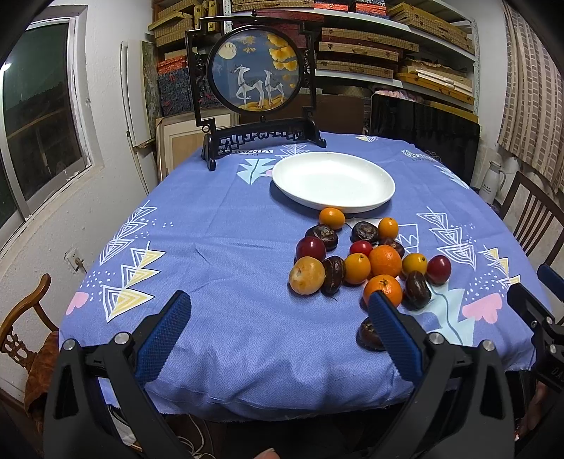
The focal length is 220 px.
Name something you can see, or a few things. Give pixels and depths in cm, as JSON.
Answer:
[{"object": "fruits", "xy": [374, 260], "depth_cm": 24.2}, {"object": "bench", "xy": [226, 254], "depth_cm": 30.0}, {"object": "white plate", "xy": [381, 180], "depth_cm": 43.6}]

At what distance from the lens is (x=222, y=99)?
0.525 m

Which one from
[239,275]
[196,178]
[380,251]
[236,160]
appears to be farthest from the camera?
[236,160]

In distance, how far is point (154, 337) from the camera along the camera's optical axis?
6.7 cm

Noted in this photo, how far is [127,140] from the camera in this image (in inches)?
43.81

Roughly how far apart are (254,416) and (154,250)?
10.74 inches

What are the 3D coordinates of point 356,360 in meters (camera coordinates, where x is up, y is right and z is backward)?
(-0.115, 0.070, -0.163)

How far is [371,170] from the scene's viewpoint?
46.9 cm

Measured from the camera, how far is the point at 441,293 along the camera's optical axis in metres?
0.214

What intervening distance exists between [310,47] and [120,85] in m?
1.255

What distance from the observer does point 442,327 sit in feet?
0.580

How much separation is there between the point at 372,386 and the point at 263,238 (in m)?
0.246

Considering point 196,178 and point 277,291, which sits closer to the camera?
point 277,291

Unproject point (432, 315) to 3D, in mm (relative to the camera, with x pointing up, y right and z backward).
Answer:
(-91, 168, -182)

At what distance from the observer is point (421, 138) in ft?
3.815

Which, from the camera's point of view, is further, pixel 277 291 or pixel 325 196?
pixel 325 196

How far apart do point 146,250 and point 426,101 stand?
1.835 m

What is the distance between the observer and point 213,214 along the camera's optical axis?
0.384 m
